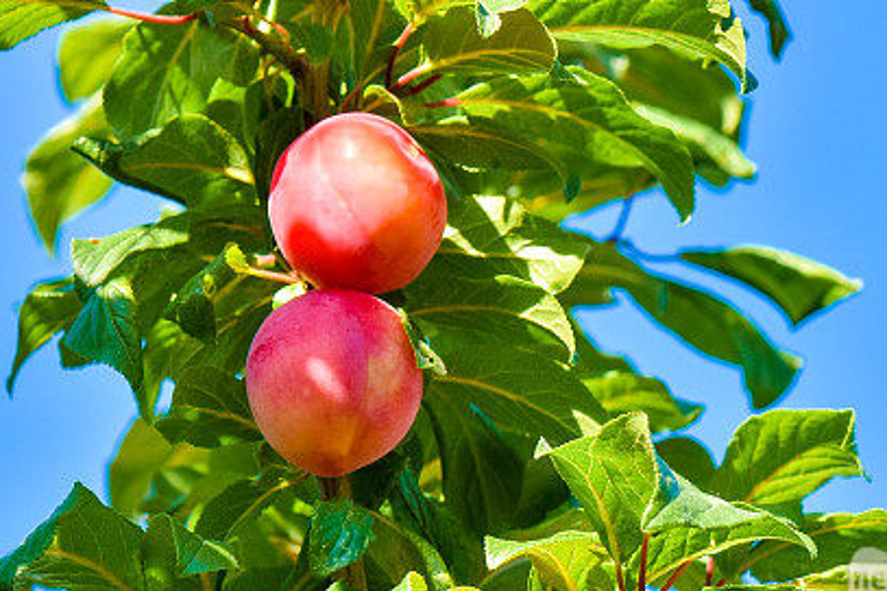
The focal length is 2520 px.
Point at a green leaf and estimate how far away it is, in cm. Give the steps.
Position in the image: (563, 131)
Opposite edges: (415, 125), (689, 153)
Span in pixels = sqrt((689 - 415)^2 + (153 - 125)^2) = 275 px
Real span: about 6.7 cm
Depth = focal length * real span / span in pixels = 2520 * 6.7 / 275 = 61.4 cm
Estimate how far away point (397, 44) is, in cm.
59.2
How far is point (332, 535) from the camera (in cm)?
54.8
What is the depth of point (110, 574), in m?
0.56
